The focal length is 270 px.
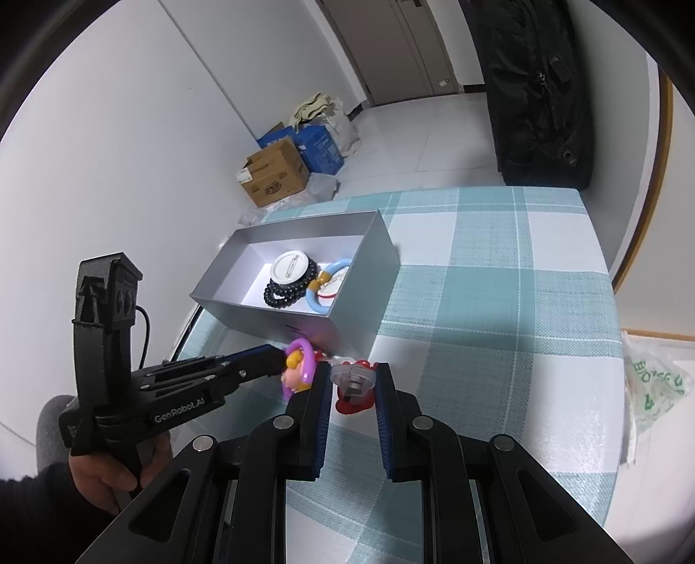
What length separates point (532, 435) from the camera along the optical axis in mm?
115

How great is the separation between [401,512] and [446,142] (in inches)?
58.01

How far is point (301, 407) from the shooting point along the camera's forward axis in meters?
0.09

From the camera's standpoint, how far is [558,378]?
12.6 centimetres

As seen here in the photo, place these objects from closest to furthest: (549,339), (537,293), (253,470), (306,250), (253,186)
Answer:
1. (253,470)
2. (549,339)
3. (537,293)
4. (306,250)
5. (253,186)

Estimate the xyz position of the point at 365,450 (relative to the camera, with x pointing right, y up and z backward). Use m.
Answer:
(0.008, -0.097, -0.154)

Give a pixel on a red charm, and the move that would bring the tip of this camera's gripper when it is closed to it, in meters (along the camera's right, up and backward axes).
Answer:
[352, 392], offset (-0.002, -0.005, 0.015)

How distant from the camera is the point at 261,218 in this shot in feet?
3.61

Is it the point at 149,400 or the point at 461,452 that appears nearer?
the point at 461,452

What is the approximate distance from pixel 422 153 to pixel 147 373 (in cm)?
138.6

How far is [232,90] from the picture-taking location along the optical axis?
3.074ft

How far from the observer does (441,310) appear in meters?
0.19

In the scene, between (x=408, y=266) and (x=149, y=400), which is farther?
(x=408, y=266)

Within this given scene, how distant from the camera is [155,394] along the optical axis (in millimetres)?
115

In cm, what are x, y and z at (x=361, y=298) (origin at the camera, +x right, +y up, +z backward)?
(0.5, 0.1, -17.9)

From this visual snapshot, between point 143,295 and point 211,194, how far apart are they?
527 millimetres

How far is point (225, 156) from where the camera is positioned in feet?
3.35

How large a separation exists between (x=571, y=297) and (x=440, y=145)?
1.32 meters
